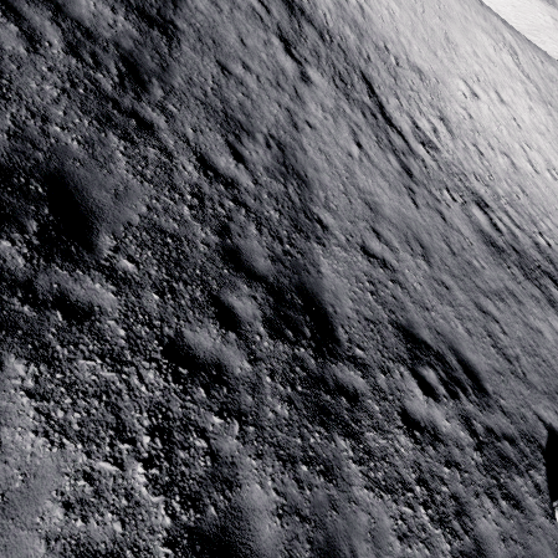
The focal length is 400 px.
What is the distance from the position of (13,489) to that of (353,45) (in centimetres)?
1975

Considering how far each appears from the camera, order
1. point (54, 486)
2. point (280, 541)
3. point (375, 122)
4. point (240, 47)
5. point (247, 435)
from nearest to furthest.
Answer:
1. point (54, 486)
2. point (280, 541)
3. point (247, 435)
4. point (240, 47)
5. point (375, 122)

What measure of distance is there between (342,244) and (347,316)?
7.02 ft

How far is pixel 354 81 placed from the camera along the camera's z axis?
16.1 m

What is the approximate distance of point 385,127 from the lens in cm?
1547

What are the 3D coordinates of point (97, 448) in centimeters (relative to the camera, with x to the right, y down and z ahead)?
(-177, 167, 378)

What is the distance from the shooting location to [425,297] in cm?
968

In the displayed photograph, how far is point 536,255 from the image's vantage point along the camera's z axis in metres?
16.2

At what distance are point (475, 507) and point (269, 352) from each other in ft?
13.9

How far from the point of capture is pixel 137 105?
24.5ft

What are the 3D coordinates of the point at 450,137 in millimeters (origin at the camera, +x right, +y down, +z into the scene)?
(8040, -6527, 19160)

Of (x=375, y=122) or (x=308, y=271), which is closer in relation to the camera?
(x=308, y=271)

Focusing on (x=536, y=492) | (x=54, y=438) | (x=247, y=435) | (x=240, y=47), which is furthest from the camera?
(x=240, y=47)

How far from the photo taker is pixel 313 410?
5.61 m

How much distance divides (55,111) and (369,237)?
687cm

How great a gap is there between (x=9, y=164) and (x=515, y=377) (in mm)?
11039

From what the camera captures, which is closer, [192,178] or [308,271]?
[192,178]

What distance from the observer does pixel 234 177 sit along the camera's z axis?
8008 millimetres

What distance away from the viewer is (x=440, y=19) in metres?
26.4

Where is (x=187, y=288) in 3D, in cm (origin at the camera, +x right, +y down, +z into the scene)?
(-129, 16, 563)

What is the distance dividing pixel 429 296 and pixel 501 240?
7515mm

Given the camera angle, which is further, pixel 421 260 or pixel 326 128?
pixel 326 128

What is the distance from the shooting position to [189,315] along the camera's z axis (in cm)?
537
